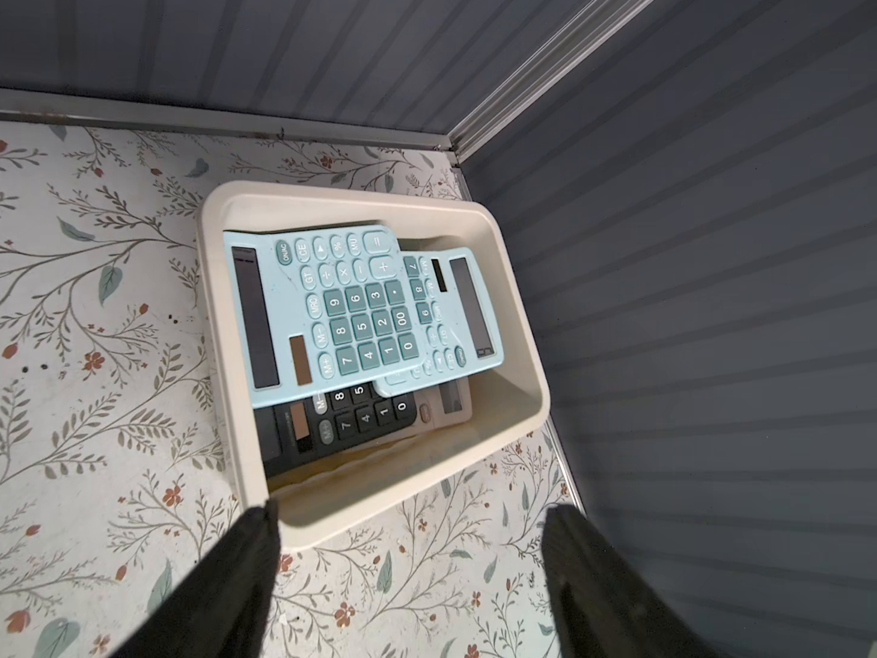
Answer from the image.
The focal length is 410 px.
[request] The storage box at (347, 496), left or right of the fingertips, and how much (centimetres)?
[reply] Left by 3.6 cm
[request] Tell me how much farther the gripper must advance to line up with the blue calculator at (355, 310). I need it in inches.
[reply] ~8.2 in
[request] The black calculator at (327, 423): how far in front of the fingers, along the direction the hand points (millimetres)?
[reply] ~169 mm
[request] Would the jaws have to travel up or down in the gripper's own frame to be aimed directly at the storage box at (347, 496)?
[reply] Down
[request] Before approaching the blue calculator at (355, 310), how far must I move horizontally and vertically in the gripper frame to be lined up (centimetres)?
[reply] Left by 3.7 cm and down by 6.0 cm
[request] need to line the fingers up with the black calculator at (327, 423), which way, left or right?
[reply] Left
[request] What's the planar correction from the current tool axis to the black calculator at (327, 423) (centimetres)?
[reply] Left by 5.8 cm and down by 12.9 cm
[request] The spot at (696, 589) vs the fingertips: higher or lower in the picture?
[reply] Lower
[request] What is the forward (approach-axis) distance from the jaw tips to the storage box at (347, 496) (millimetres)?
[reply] ~114 mm
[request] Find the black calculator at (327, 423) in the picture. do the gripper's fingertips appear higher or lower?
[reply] Lower
